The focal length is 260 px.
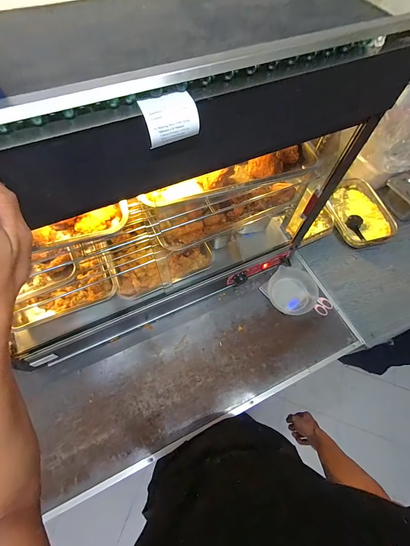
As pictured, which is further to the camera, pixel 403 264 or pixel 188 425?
pixel 403 264

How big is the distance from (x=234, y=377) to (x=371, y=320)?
487mm

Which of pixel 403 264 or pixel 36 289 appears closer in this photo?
pixel 36 289

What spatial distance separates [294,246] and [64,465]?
879 mm

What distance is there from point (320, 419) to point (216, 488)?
1.323 meters

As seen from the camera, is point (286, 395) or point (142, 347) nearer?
point (142, 347)

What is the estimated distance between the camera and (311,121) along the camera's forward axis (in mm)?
386

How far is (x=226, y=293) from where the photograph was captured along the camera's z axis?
2.849ft

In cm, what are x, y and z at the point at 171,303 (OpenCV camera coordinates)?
(-11.1, 9.9, 83.9)

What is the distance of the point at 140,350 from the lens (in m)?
0.780

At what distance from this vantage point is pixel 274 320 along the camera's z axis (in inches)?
32.18

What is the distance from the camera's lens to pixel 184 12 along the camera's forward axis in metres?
0.370

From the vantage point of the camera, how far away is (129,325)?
801mm

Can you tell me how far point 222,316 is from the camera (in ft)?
2.730

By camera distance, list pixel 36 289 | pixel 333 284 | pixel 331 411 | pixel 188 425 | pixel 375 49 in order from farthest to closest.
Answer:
pixel 331 411, pixel 333 284, pixel 188 425, pixel 36 289, pixel 375 49

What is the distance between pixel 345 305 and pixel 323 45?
2.433ft

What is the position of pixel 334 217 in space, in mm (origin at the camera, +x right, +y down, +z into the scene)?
(472, -202, 928)

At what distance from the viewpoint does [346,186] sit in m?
1.053

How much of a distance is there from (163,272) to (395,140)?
3.468ft

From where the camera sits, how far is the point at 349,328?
31.74 inches

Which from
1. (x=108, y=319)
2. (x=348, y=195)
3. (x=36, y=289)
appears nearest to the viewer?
(x=36, y=289)

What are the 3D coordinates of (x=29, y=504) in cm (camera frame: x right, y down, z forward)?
(-18.8, 24.9, 27.3)

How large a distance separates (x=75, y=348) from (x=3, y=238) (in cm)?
59.2
